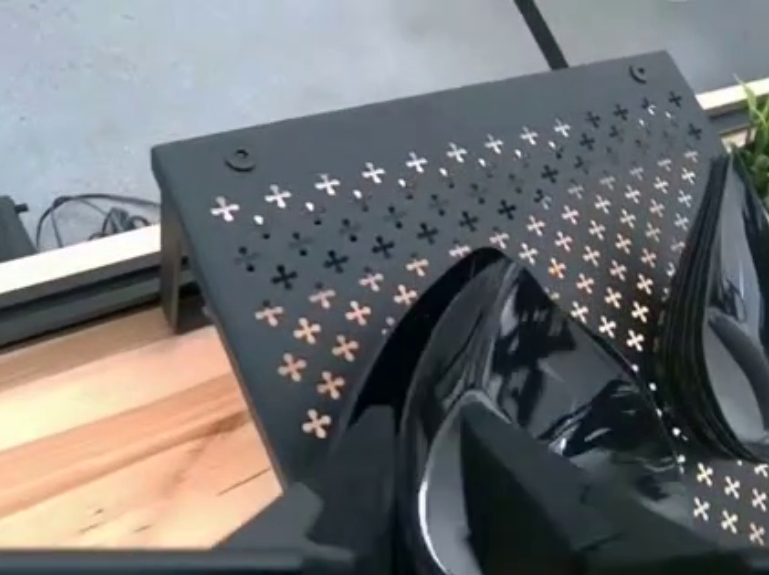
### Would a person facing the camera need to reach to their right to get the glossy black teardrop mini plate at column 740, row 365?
no

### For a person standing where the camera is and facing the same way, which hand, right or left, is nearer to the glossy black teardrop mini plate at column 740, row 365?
right

